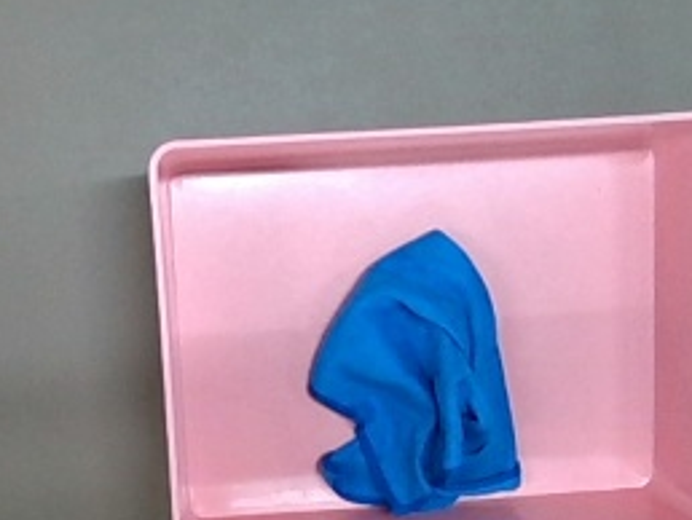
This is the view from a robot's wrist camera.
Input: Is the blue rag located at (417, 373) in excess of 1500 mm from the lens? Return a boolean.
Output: False
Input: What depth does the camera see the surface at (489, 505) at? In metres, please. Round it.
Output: Approximately 0.67 m.
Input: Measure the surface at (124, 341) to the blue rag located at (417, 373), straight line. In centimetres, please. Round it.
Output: Estimated: 18 cm.
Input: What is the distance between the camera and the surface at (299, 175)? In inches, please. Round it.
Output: 25 in from the camera.
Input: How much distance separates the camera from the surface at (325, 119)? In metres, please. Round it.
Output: Somewhere near 0.64 m.
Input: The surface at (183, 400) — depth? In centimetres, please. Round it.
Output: Looks like 64 cm.
